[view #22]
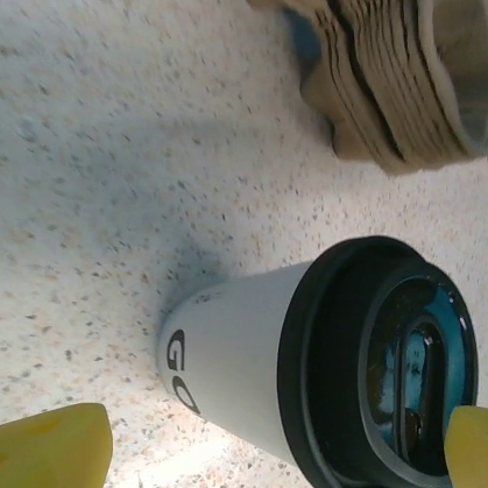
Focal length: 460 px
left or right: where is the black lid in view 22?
right

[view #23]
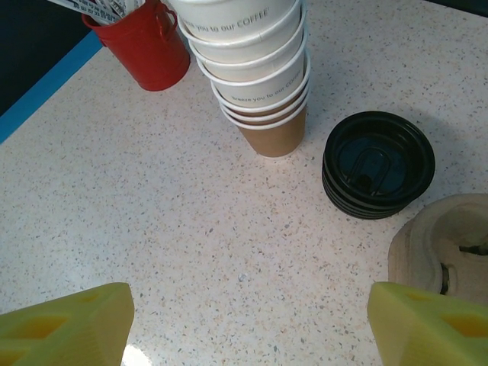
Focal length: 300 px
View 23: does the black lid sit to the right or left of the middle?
right

